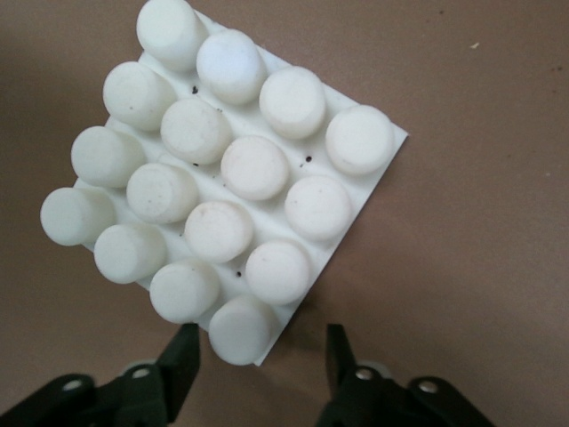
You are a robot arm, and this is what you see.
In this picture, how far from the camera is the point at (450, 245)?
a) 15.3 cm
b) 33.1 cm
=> a
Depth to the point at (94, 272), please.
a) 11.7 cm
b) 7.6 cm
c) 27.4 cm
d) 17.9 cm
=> d
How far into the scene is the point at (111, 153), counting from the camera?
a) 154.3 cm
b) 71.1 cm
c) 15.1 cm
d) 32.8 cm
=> c
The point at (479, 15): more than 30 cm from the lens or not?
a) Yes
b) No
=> b
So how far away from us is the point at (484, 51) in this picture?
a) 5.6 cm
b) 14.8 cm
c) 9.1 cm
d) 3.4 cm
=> b
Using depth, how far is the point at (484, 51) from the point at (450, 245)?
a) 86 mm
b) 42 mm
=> a
